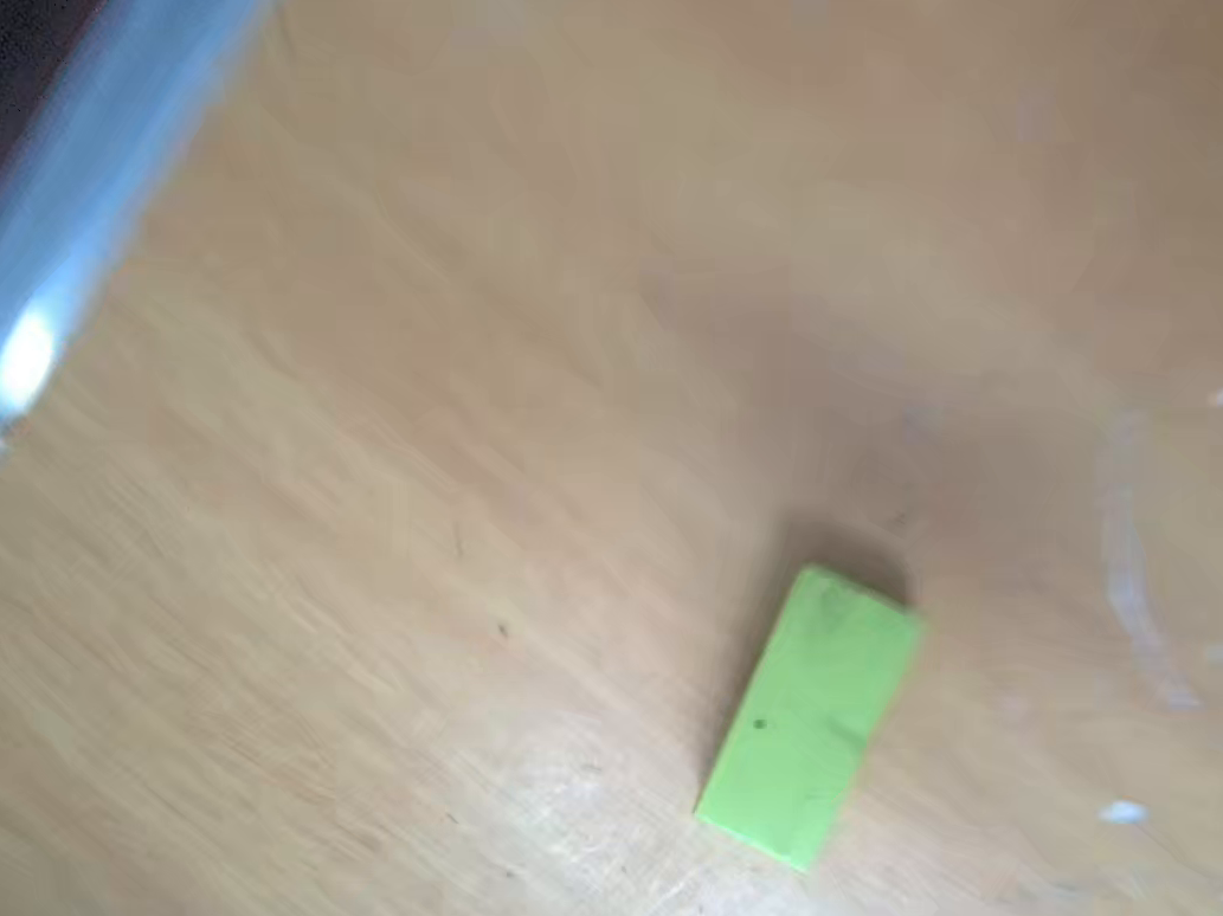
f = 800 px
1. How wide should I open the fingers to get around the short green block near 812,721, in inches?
Looks like 1.1in.
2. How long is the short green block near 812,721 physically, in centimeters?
around 6.1cm
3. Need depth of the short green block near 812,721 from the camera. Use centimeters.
The camera is 17.6cm from the short green block near 812,721.
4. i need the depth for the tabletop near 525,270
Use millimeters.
192mm, roughly.
